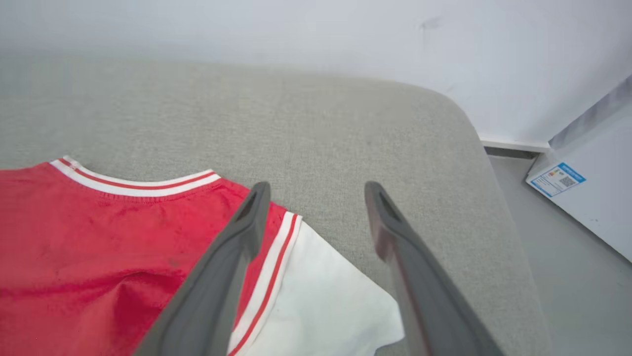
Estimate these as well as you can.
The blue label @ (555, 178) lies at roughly 64.7 centimetres from the camera.
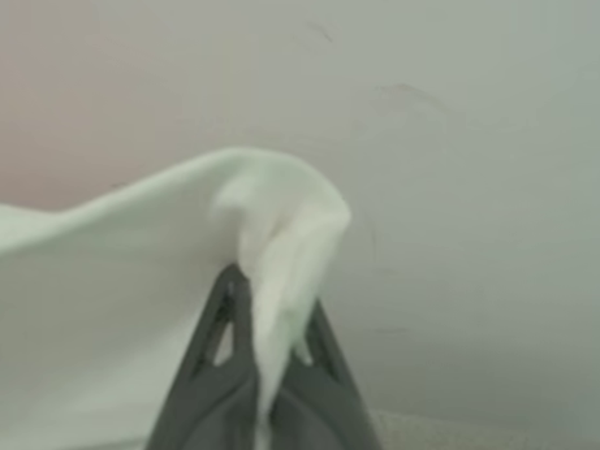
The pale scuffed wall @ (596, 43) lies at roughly 32.0 centimetres from the camera.
